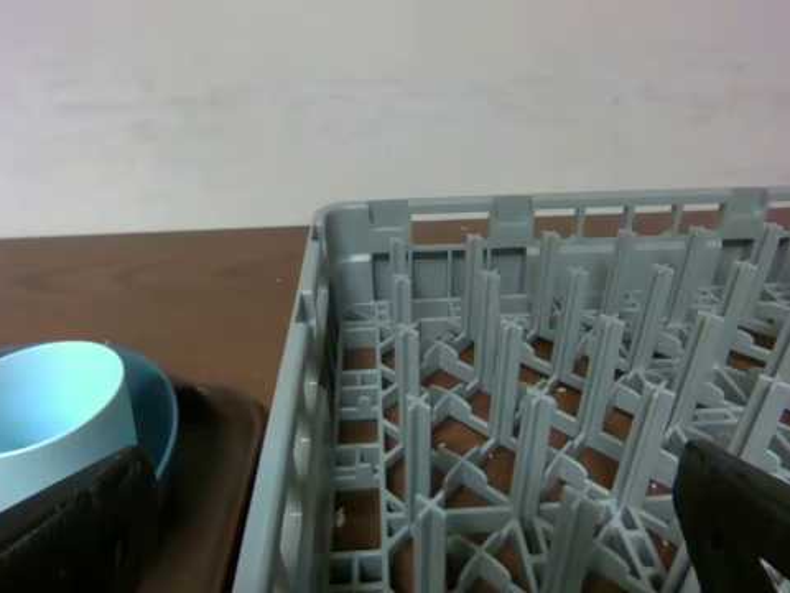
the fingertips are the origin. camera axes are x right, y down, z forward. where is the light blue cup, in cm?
(-18.8, 2.8, 17.4)
